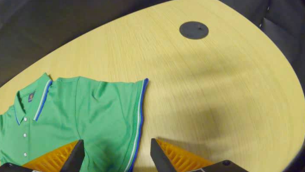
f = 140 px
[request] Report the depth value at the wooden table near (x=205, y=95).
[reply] The wooden table near (x=205, y=95) sits about 17.3 cm away.
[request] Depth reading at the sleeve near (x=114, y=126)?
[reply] The camera is 17.9 cm from the sleeve near (x=114, y=126).
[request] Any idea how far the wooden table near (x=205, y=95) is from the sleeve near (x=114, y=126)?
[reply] They're about 13.0 cm apart.
